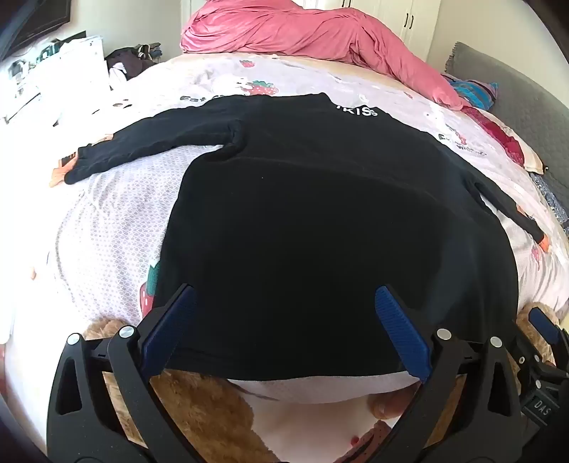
small black long-sleeved shirt pixel ... (313, 221)
